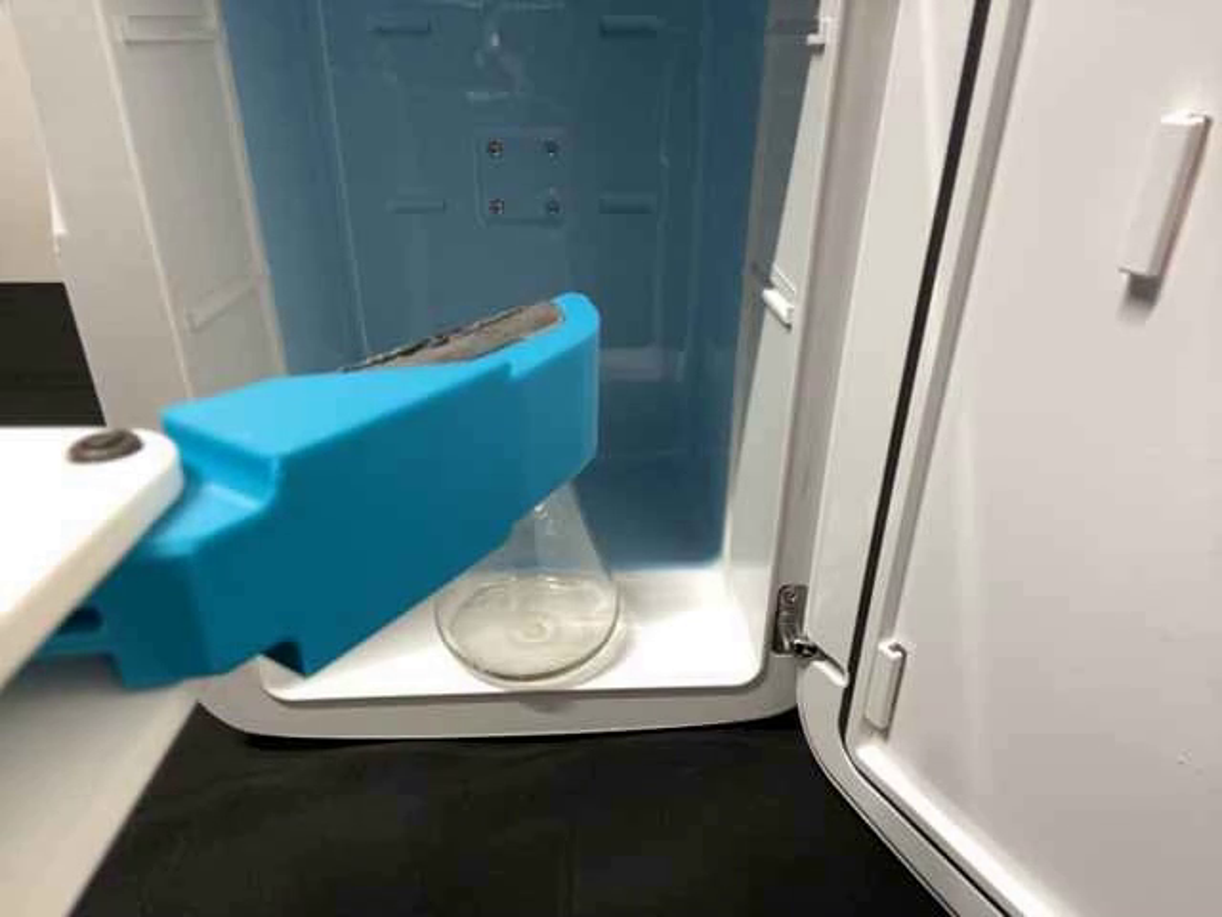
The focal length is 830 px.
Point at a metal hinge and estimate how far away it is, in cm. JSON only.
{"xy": [791, 640], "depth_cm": 33.3}
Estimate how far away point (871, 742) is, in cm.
31.3
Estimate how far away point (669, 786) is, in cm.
34.6
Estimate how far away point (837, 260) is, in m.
0.27
